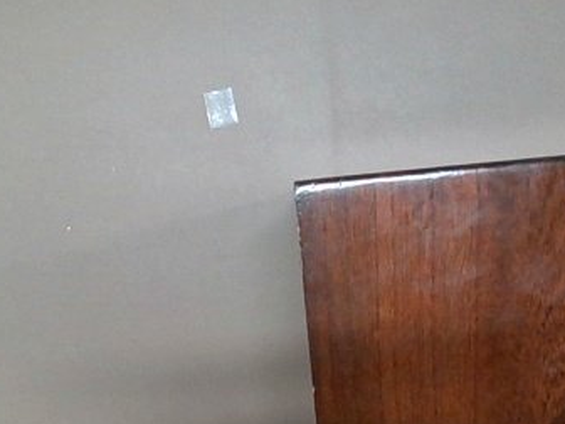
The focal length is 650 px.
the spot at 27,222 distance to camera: 56.5 centimeters
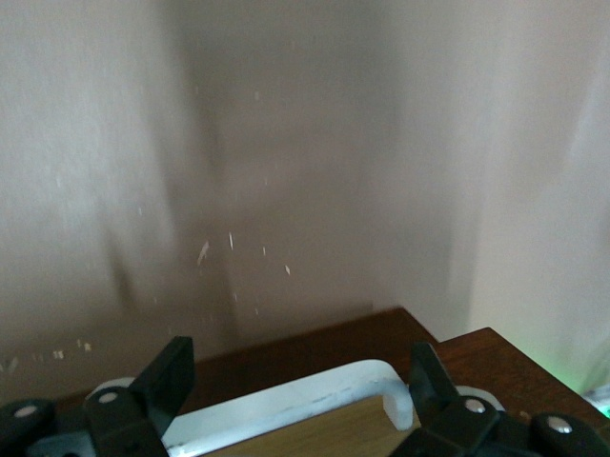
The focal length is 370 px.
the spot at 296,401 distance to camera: 15.1 centimeters
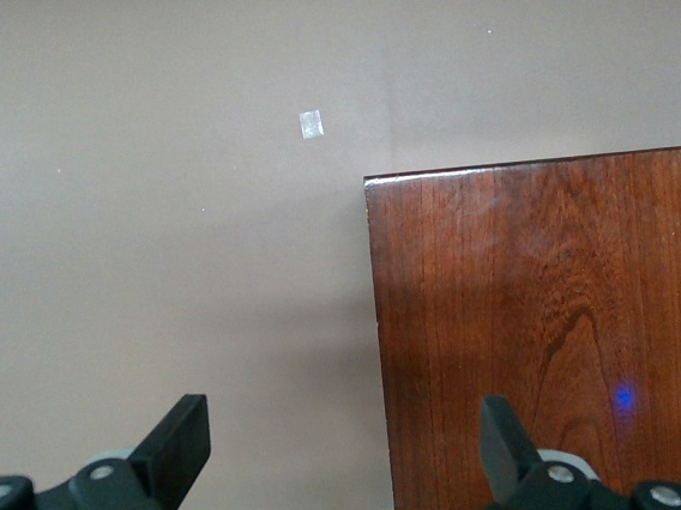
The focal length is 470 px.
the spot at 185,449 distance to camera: 13.8 centimeters
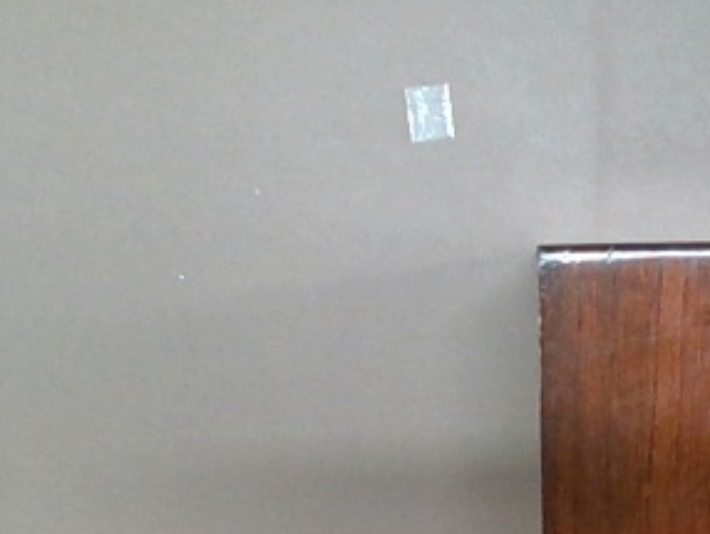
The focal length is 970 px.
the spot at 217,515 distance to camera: 56.6 centimeters
